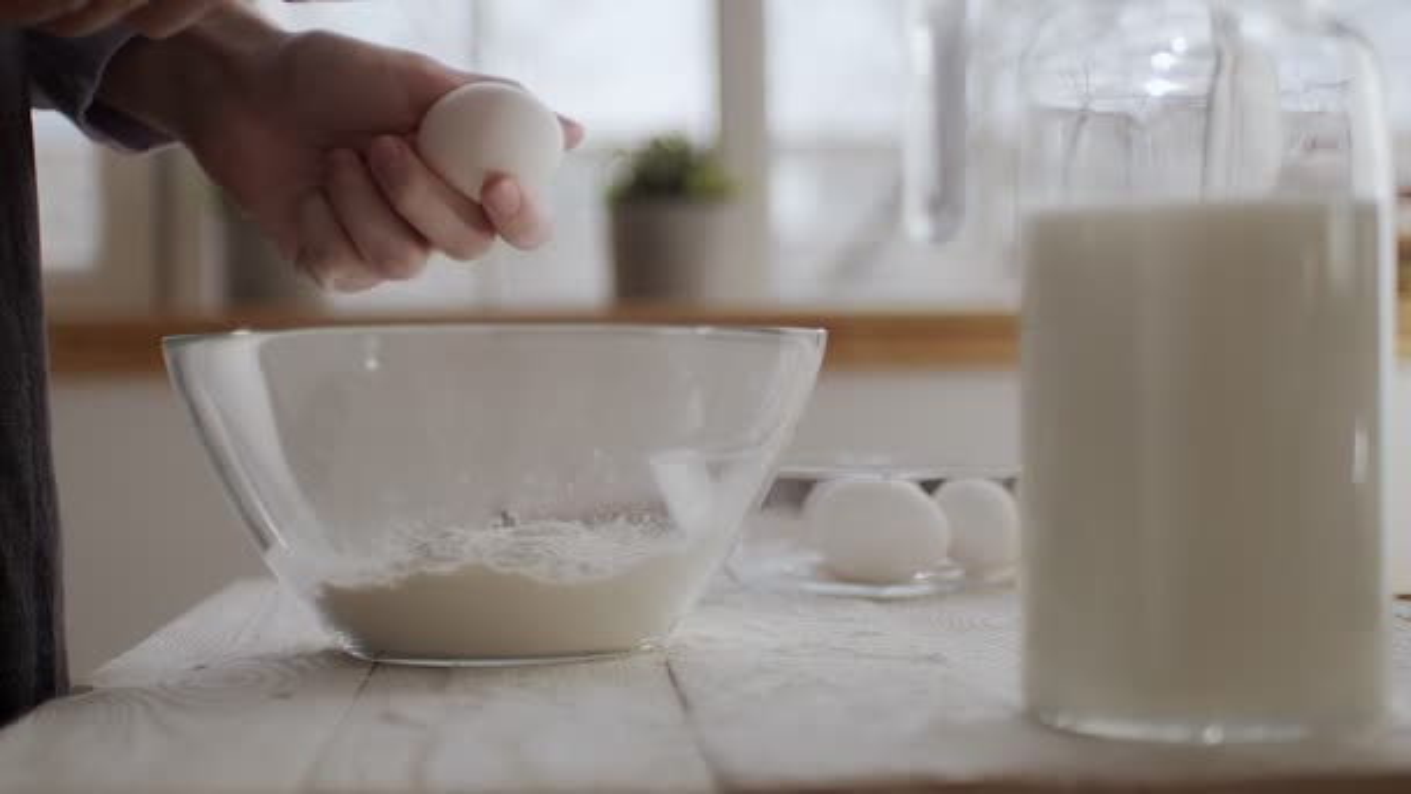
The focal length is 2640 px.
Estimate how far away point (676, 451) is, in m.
0.926
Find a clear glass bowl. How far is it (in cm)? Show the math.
Pixel: (495, 474)
Edge pixels: (221, 474), (773, 465)
Apparent size = sqrt((773 - 221)^2 + (474 - 465)^2) = 552 px
True size ≈ 19.2 cm
Distance = focal length * true size / apparent size = 2640 * 19.2 / 552 = 91.8 cm
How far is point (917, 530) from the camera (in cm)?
114.3
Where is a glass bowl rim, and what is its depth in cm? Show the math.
Pixel: (497, 328)
Edge pixels: (163, 337), (827, 333)
Apparent size = sqrt((827 - 163)^2 + (337 - 333)^2) = 664 px
True size ≈ 23.1 cm
Distance = focal length * true size / apparent size = 2640 * 23.1 / 664 = 91.8 cm
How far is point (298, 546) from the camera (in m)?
0.935
